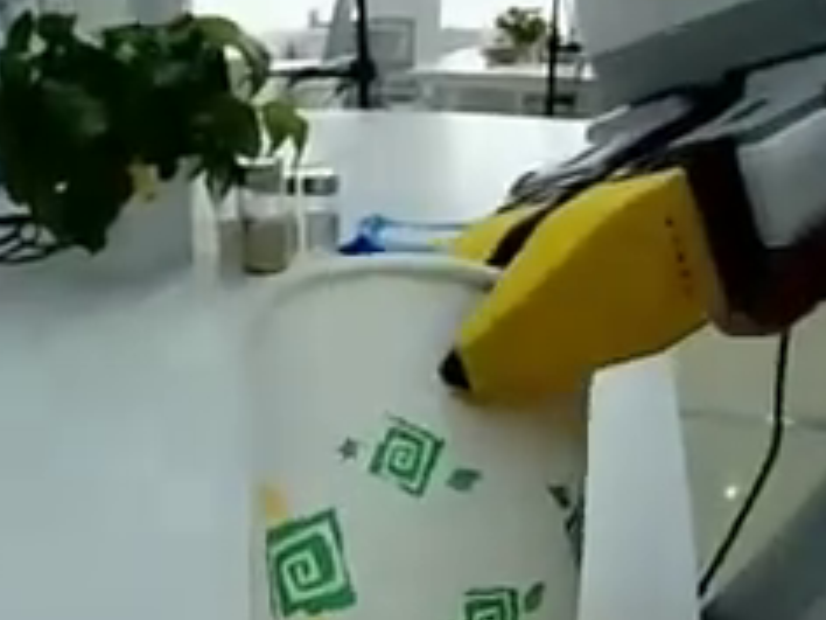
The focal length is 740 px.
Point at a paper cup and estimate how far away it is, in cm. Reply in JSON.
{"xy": [421, 509], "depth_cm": 10.9}
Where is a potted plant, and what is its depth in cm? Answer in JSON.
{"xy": [92, 124], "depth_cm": 65.0}
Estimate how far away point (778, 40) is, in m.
0.169
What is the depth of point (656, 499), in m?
0.431
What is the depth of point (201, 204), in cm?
99.6
